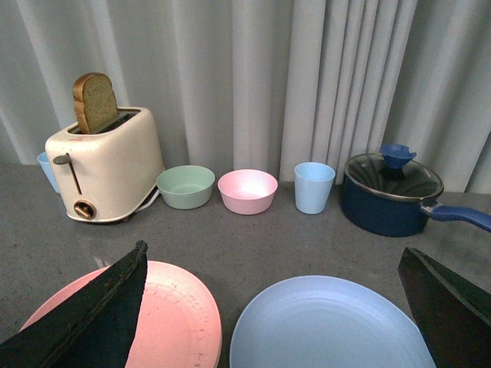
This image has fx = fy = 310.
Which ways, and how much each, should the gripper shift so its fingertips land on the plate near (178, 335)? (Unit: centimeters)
Go 8.8 cm to the left, 26.1 cm down and 14.7 cm forward.

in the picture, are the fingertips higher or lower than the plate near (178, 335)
The fingertips are higher in the picture.

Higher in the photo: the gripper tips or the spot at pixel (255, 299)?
In the photo, the gripper tips appear higher than the spot at pixel (255, 299).

